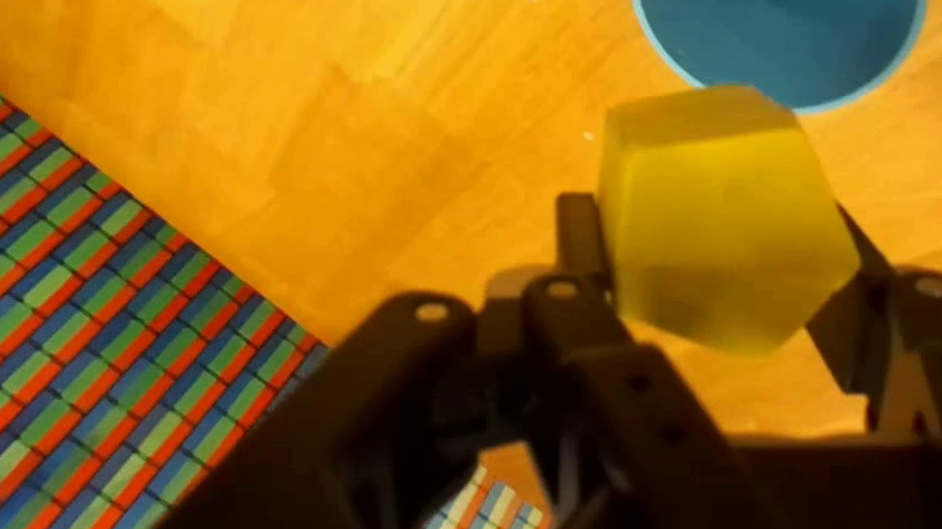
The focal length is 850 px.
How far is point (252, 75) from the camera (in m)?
0.48
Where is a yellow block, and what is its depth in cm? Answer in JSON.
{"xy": [733, 255], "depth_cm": 13.9}
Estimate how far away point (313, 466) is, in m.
0.09
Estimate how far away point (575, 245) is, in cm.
14.3
